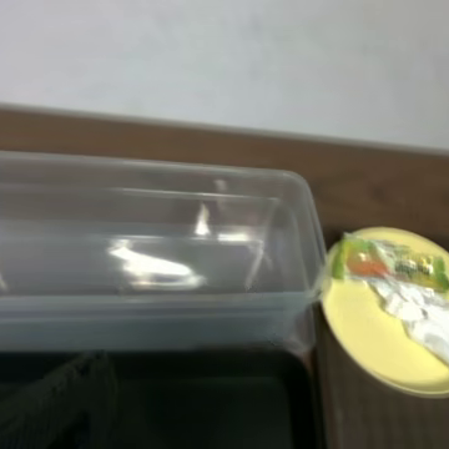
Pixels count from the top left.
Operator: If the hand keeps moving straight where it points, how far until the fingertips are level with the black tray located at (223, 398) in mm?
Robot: approximately 165 mm
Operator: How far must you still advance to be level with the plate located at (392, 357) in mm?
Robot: approximately 223 mm
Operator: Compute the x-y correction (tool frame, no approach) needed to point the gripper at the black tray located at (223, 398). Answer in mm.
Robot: left 51 mm and down 203 mm
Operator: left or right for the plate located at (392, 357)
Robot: right
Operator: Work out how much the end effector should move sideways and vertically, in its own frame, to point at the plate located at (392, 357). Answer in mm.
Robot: right 102 mm and down 213 mm
